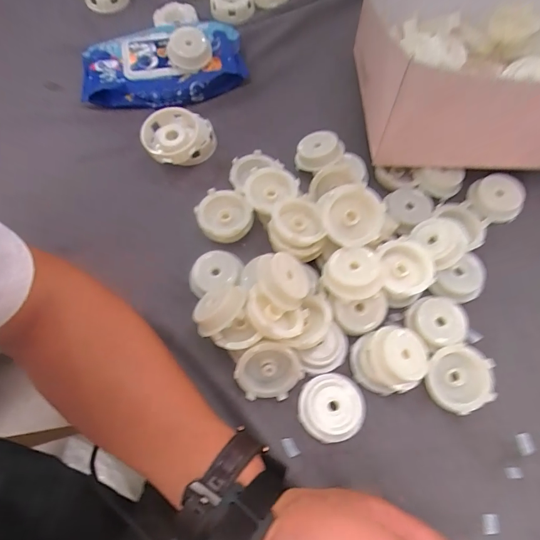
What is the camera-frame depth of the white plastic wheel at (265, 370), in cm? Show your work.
Edge pixels: (234, 373), (304, 373)
Physical size parallel to the image plane ≈ 6.1 cm
Size in pixels = 304 - 234 = 70 px
Focal length ≈ 360 px
Depth = focal length · physical size / size in pixels = 360 · 6.1 / 70 = 31.4 cm
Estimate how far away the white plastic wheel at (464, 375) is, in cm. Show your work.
Edge pixels: (424, 380), (494, 380)
Physical size parallel to the image plane ≈ 6.2 cm
Size in pixels = 494 - 424 = 70 px
Depth = focal length · physical size / size in pixels = 360 · 6.2 / 70 = 31.9 cm
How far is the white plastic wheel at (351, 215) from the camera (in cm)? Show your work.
Edge pixels: (320, 214), (386, 214)
Physical size parallel to the image plane ≈ 6.0 cm
Size in pixels = 386 - 320 = 66 px
Depth = focal length · physical size / size in pixels = 360 · 6.0 / 66 = 32.7 cm
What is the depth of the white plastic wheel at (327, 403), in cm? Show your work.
Edge pixels: (331, 372), (331, 443)
Physical size parallel to the image plane ≈ 6.0 cm
Size in pixels = 443 - 372 = 71 px
Depth = focal length · physical size / size in pixels = 360 · 6.0 / 71 = 30.4 cm
